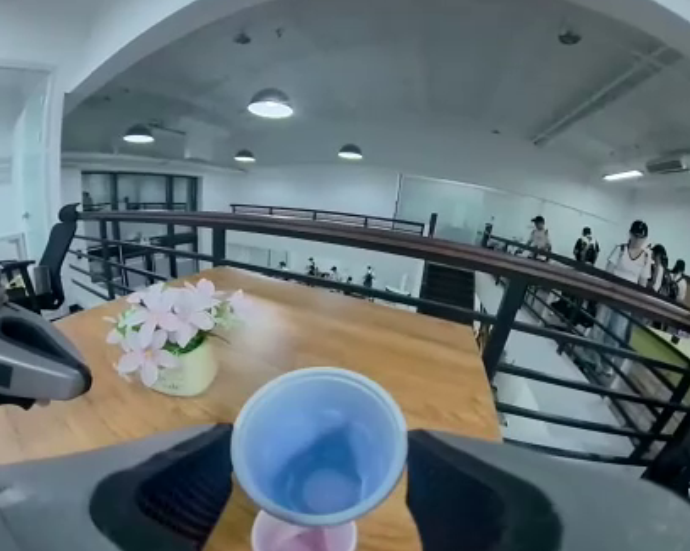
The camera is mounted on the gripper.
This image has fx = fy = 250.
In camera coordinates, the blue cup seen at (320, 450) has a depth of 10 cm.
In the real scene, the blue cup seen at (320, 450) and pixel (166, 423) are separated by 32 cm, point to point.
Relative to the camera, pixel (477, 147) sits at a depth of 482 cm.
From the viewpoint of this photo, pixel (237, 240) is 650 cm away.
The z-distance from the camera to pixel (308, 168) is 609 cm.
Pixel (486, 203) and pixel (296, 401) sit about 648 cm from each other.
Depth comparison of pixel (213, 152) and pixel (166, 423): the farther is pixel (213, 152).
